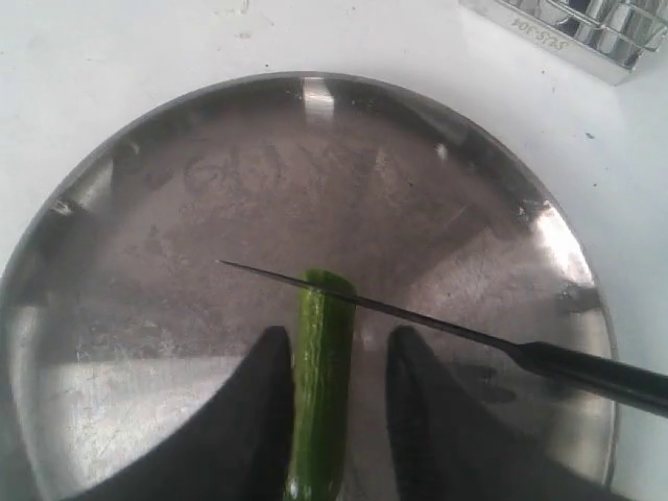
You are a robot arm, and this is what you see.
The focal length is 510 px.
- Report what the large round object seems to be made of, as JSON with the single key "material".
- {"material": "metal"}
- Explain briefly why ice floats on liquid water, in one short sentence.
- Ice floats because it is less dense than liquid water.
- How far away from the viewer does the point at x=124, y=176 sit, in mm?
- 241 millimetres.
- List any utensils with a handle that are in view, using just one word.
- Knife
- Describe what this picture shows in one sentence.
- A thin knife with a dark handle crosses over a long green piece, possibly a vegetable, on a round metal plate set on a white surface.
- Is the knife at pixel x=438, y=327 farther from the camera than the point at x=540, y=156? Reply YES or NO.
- NO.
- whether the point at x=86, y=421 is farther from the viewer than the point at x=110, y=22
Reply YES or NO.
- NO.
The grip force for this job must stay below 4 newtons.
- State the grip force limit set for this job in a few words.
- Below 4 newtons
